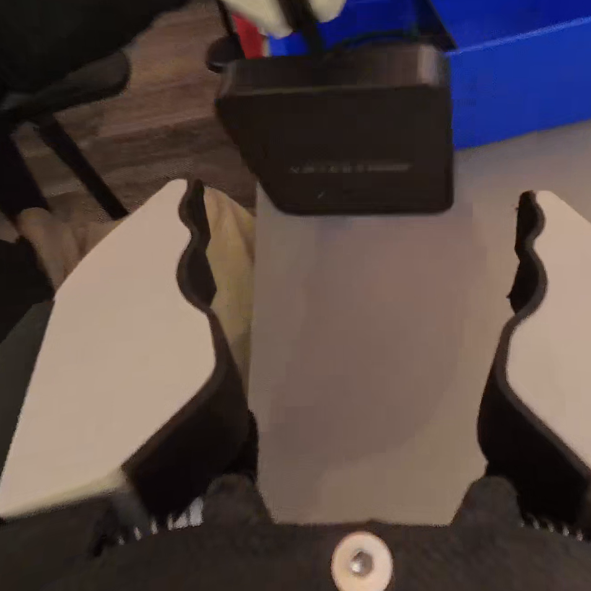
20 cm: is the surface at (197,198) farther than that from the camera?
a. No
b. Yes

a. No

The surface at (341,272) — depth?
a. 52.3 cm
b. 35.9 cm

b. 35.9 cm

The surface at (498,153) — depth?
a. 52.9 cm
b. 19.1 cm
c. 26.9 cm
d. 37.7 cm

d. 37.7 cm

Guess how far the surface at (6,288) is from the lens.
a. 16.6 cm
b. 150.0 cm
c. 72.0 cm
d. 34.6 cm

d. 34.6 cm

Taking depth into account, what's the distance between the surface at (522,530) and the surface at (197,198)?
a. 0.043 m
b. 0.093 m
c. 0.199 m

b. 0.093 m

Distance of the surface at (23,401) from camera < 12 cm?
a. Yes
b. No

a. Yes

